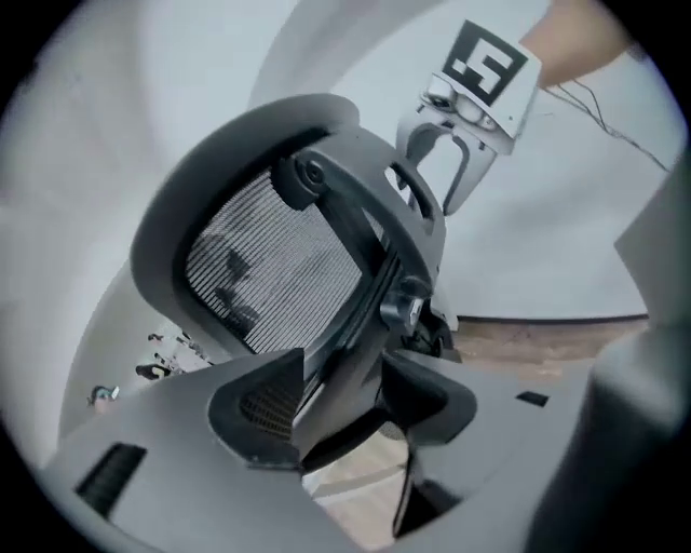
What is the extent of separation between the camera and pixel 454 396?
4.0 centimetres

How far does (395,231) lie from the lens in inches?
3.12

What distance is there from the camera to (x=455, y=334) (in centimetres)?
86.6

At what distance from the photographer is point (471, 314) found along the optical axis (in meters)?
0.803

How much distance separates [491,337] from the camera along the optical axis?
69.8cm

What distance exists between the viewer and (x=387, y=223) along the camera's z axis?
0.256 ft
